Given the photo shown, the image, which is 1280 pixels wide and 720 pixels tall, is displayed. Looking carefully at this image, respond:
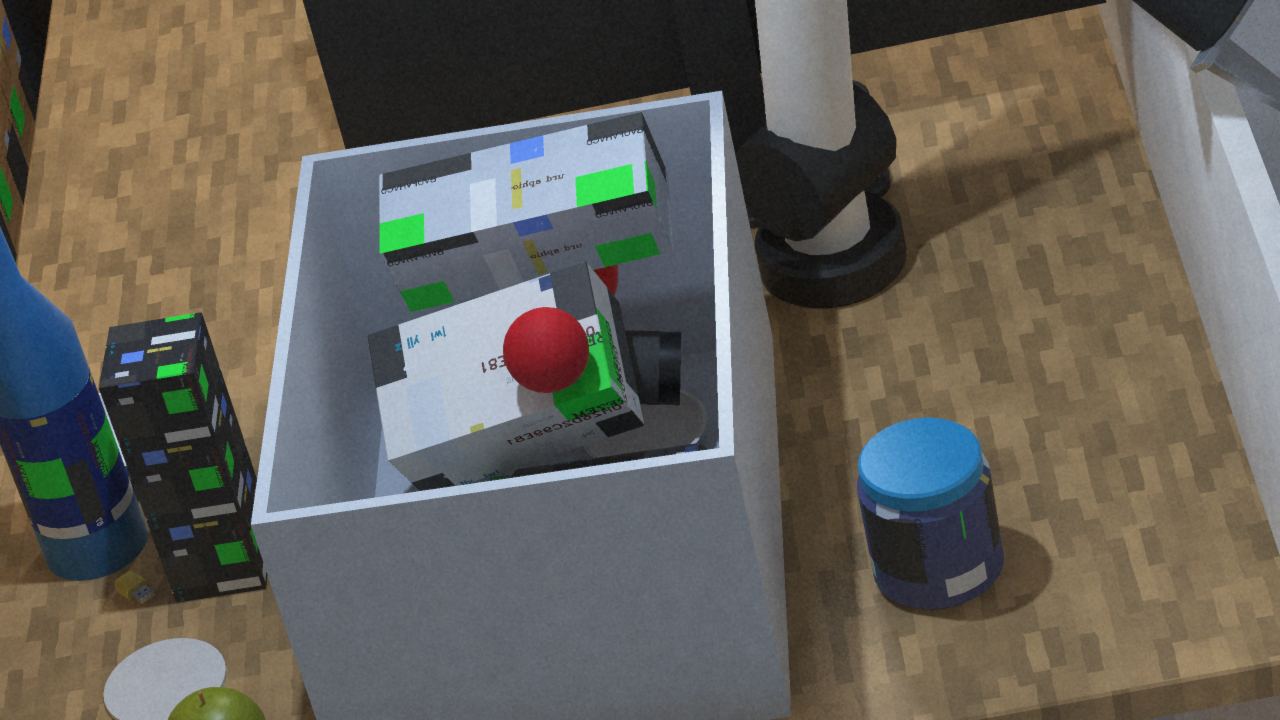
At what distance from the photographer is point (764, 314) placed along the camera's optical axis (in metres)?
2.462

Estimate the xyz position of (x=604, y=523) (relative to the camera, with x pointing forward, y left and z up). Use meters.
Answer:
(2.093, 0.022, -0.100)

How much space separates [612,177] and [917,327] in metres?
0.305

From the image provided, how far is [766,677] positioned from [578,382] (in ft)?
0.793

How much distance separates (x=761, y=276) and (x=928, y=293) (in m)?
0.128

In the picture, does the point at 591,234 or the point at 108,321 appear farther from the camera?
the point at 108,321

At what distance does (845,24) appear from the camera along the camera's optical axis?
2411mm

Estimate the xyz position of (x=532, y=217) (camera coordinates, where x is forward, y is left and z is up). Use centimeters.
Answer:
(229.9, 7.2, 9.6)

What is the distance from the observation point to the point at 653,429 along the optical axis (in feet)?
8.001

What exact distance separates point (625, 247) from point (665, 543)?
11.61 inches

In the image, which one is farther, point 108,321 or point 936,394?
point 108,321

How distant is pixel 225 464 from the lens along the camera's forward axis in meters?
2.324

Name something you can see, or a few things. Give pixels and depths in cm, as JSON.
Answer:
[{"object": "box", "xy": [524, 211], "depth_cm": 230.5}]

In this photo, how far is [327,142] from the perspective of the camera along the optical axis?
9.284ft

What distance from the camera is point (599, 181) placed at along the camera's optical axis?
90.63 inches

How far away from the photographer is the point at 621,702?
218.4 centimetres

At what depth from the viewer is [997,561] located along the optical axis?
2245mm

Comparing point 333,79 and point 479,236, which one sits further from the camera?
point 333,79
